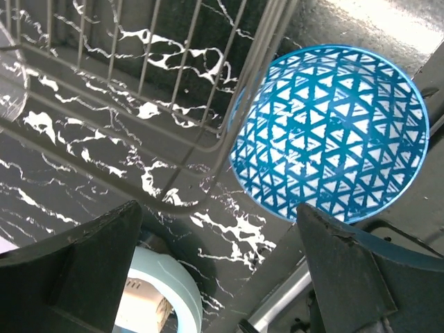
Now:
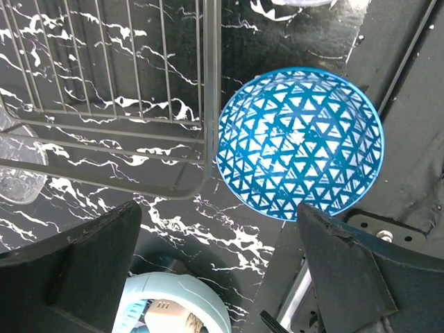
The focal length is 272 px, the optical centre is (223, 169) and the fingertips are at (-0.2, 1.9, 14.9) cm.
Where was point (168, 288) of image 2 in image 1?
[144, 267]
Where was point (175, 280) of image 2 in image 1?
[153, 259]
